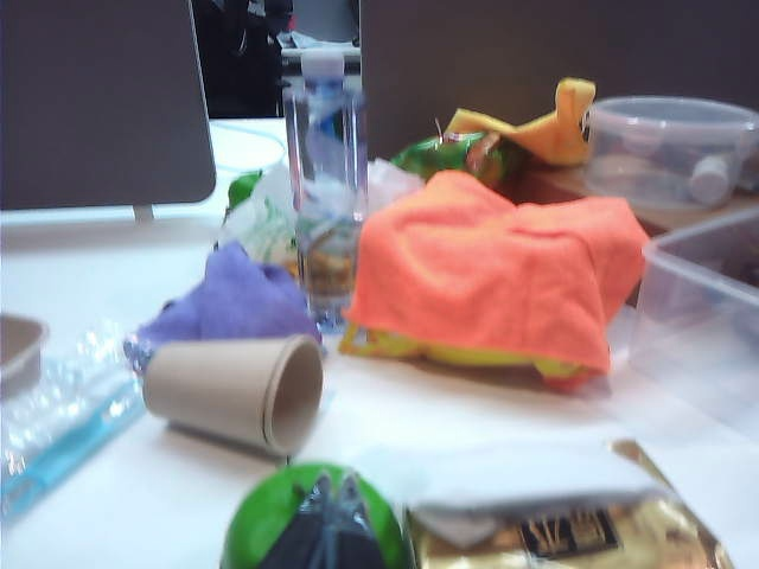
How wide is the paper cup located at (252, 391), for grasping purposes, in inches? Number only.

2

What's the biggest dimension of the paper cup located at (252, 391), in inches? Number only.

4

Between the box located at (694, 343) and the paper cup located at (252, 391), what's the distance, in inches? Number only.

11

